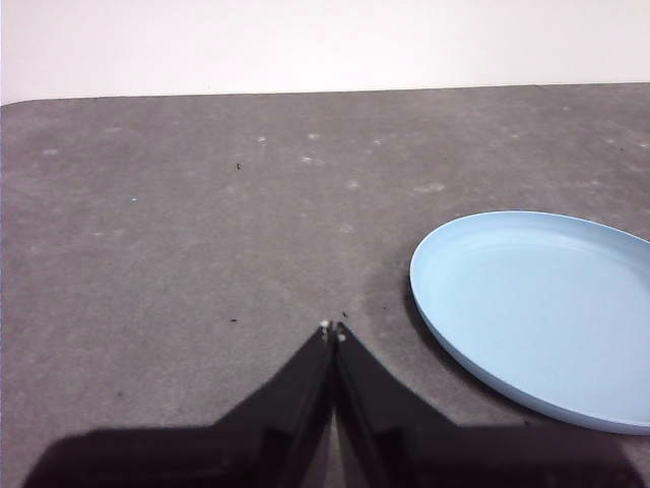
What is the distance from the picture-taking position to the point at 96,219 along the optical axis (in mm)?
407

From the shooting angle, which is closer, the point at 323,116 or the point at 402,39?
the point at 323,116

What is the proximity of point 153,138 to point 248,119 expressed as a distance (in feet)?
0.43

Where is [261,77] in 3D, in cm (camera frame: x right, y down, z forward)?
(-11.4, -26.7, 73.9)

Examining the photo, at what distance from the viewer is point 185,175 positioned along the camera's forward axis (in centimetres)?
48.6

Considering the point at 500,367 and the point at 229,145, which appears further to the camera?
the point at 229,145

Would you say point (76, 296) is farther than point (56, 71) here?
No

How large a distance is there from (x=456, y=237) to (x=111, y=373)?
0.839ft

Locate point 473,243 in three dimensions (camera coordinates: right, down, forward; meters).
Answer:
(0.112, -0.001, 0.367)

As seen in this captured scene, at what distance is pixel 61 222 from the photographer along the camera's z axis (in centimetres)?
40.2

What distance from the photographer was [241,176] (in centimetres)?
48.7

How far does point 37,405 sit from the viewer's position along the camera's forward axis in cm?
24.6

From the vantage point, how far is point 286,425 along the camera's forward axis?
0.256ft

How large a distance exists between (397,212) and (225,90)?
0.44 metres

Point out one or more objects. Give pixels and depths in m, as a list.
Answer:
- plate (544, 304): 0.317 m

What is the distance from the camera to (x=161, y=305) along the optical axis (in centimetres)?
31.4

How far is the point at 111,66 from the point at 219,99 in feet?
0.53

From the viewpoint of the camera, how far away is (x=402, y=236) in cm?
39.7
